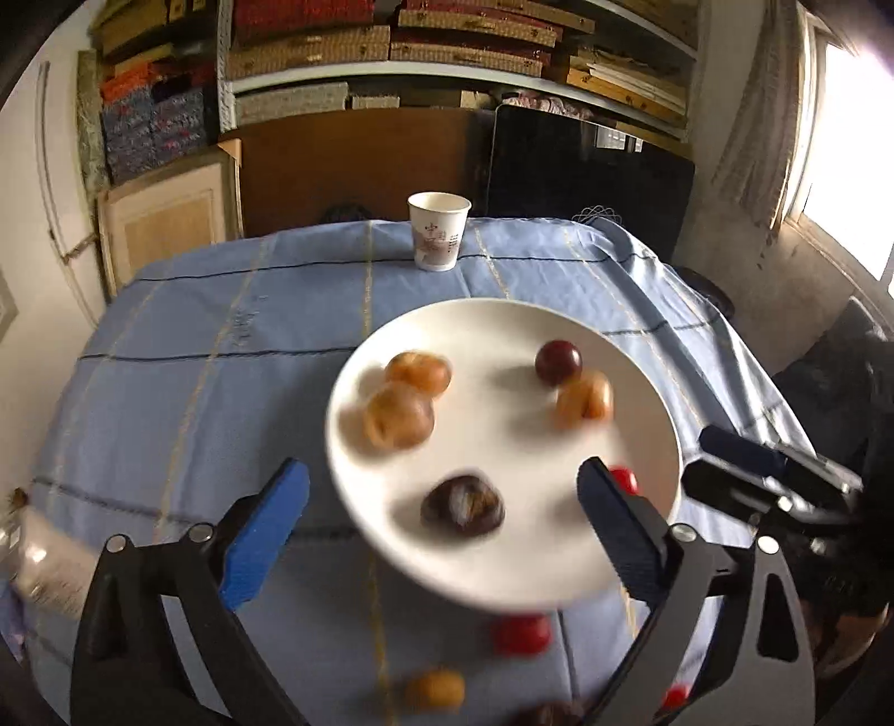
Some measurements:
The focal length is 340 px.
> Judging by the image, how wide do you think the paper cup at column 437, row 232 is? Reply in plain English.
Close to 2.4 inches.
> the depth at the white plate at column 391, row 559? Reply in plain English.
Depth: 5.9 inches.
